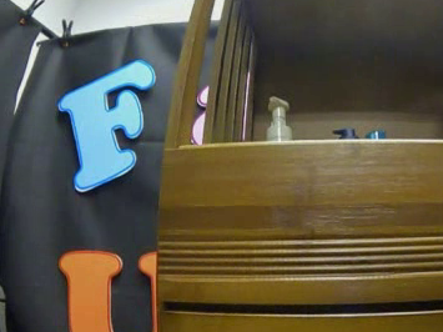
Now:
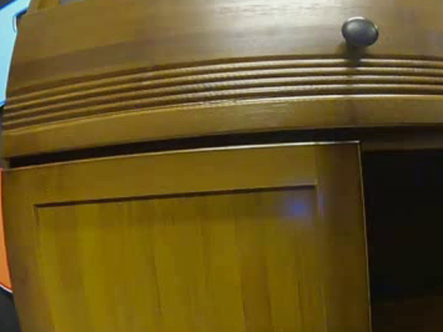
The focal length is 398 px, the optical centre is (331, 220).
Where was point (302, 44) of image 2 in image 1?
[440, 221]
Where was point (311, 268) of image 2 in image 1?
out of view
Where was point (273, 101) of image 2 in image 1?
[418, 275]
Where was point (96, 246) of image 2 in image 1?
out of view
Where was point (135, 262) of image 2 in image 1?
out of view
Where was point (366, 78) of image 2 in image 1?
out of view
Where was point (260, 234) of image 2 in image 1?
out of view
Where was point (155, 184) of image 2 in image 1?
out of view
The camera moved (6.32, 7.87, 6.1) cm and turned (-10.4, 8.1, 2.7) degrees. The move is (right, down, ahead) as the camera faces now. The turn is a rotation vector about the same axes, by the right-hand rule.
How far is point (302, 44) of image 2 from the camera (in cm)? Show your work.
In image 1: (440, 221)
Lens distortion: too large to triangulate
Estimated depth ≈ 25.2 cm
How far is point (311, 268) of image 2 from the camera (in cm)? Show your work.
In image 1: out of view, so can't triangulate
Estimated depth ≈ 26.7 cm
